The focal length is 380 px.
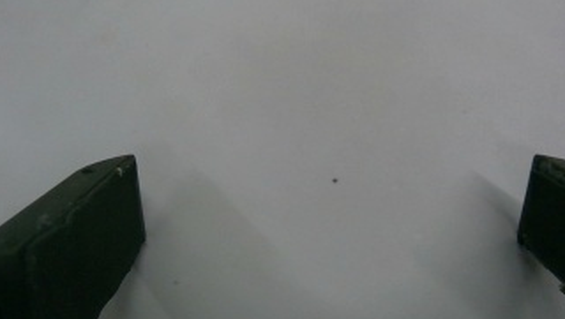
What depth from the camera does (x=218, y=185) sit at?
4.02 inches

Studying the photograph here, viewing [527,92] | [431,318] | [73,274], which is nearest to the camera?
[73,274]

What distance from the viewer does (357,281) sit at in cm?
9.2

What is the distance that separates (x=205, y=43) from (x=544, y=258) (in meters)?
0.106

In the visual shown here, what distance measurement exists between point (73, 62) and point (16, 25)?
2.7cm

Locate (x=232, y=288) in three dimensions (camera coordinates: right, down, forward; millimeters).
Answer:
(-12, 31, 93)

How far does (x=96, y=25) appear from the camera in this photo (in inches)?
4.89

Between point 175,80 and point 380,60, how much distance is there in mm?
62

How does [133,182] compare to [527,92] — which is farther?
[527,92]

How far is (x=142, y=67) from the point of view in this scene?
0.117 m

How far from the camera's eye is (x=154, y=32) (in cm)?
12.2

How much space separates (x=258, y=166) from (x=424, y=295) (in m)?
0.052

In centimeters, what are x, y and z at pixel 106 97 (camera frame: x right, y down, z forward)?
(-5.2, -1.8, 11.4)

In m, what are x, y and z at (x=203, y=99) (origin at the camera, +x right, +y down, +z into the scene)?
(-0.023, -0.018, 0.112)

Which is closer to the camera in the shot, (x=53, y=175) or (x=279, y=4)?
(x=53, y=175)

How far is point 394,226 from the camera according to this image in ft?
0.318

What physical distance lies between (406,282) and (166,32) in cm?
10.2

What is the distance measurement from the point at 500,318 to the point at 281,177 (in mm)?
62

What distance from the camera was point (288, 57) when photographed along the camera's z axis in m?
0.117

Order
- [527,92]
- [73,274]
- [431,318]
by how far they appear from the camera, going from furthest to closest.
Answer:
[527,92] > [431,318] > [73,274]

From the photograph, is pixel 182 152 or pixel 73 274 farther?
pixel 182 152

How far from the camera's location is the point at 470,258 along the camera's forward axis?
0.306 feet

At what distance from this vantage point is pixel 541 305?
89 mm
